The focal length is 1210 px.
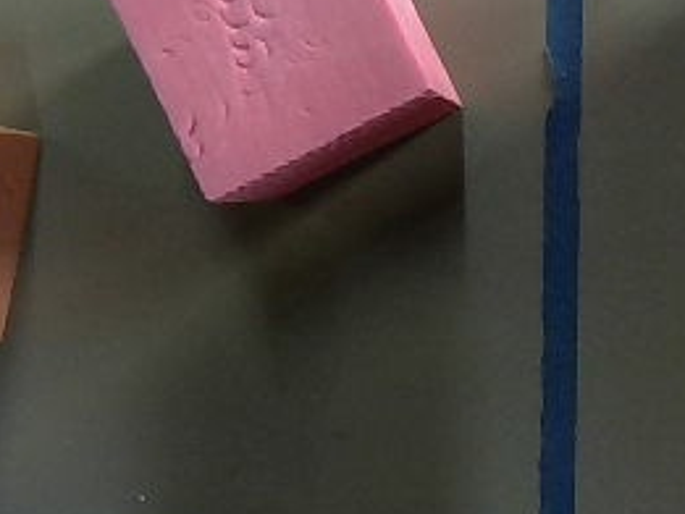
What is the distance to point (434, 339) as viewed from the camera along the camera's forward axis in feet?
1.131

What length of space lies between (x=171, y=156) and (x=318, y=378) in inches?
3.00

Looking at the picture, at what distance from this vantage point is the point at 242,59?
0.959ft

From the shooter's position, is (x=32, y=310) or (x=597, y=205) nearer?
(x=597, y=205)

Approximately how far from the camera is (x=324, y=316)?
13.83 inches

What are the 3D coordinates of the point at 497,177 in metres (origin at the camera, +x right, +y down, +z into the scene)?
(0.043, -0.022, 0.338)

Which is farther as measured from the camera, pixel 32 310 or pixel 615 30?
pixel 32 310

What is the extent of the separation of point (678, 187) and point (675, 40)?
0.134 ft

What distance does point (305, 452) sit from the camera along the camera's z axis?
35.5 centimetres

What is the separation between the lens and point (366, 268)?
13.70 inches

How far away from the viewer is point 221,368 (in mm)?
359

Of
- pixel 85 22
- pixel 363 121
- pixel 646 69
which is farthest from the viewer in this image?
pixel 85 22

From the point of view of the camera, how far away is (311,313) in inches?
13.86

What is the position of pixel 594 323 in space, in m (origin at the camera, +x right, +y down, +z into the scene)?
(0.070, 0.019, 0.335)

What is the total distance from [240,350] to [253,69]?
0.097m

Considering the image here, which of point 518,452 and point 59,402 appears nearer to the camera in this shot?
point 518,452

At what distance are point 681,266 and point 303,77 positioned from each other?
0.389 feet

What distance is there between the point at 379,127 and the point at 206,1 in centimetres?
5.0

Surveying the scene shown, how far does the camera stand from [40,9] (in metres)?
0.364

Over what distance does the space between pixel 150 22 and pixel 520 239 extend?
115 mm

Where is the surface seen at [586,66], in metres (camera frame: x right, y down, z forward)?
(0.067, -0.053, 0.331)

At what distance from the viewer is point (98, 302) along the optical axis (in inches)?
14.39

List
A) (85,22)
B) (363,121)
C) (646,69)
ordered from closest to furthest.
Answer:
1. (363,121)
2. (646,69)
3. (85,22)
